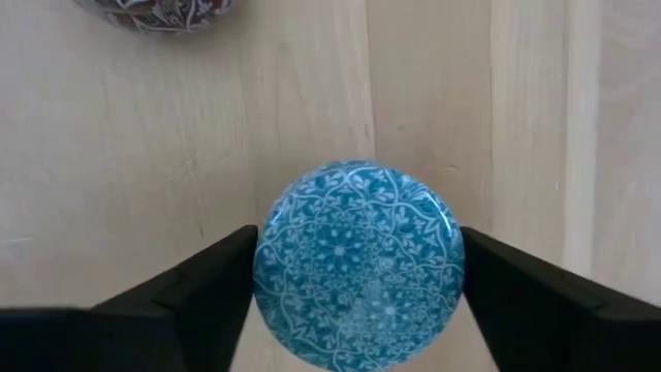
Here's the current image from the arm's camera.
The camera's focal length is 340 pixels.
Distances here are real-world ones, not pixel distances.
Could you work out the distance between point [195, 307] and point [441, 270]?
62 millimeters
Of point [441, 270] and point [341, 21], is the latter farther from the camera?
Yes
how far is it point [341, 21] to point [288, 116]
39 millimeters
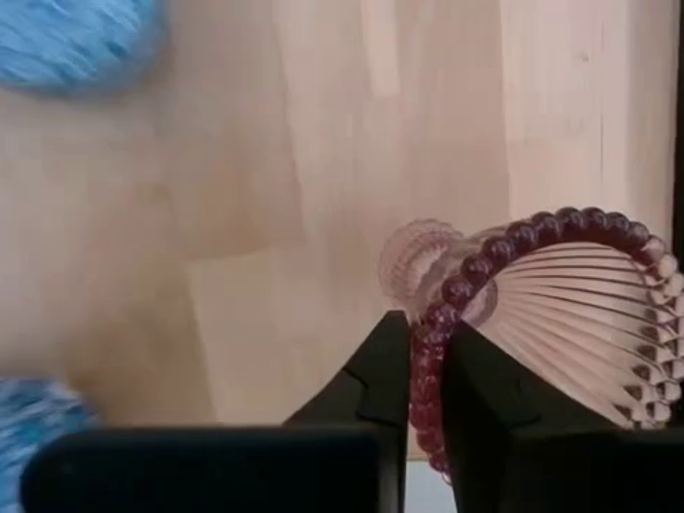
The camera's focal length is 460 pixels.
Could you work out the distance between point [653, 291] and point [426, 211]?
102 millimeters
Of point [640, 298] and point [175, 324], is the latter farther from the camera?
Yes
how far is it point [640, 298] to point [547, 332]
26 millimeters
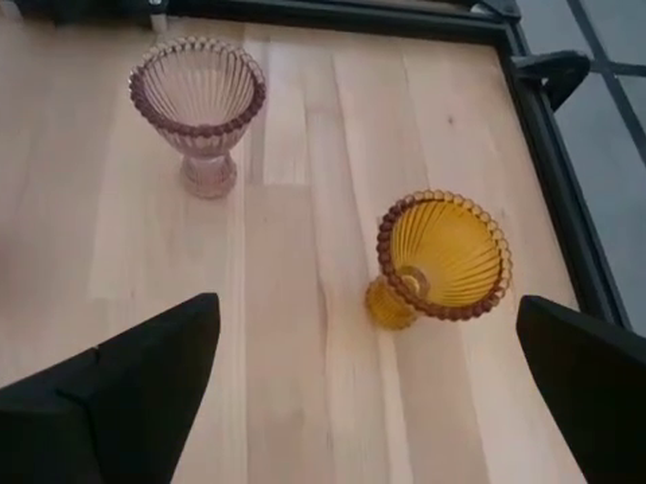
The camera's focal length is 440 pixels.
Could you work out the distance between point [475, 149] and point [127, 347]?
343 millimeters
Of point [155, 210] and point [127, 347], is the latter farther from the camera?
No
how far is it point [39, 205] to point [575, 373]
309 millimeters
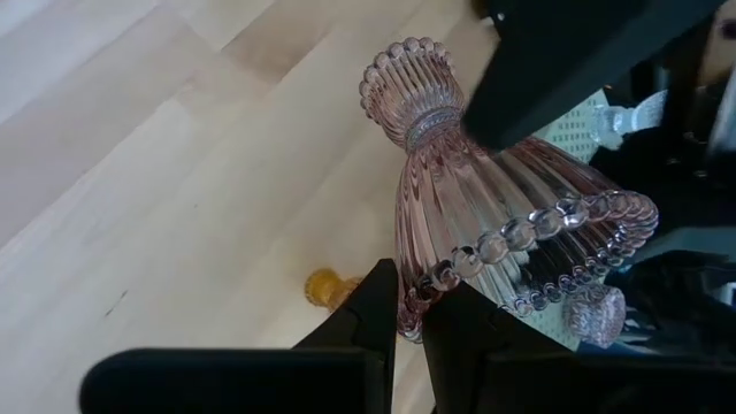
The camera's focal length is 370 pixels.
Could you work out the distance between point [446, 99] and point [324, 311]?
299 millimeters
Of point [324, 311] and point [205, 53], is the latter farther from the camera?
No
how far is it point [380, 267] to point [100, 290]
258 millimeters
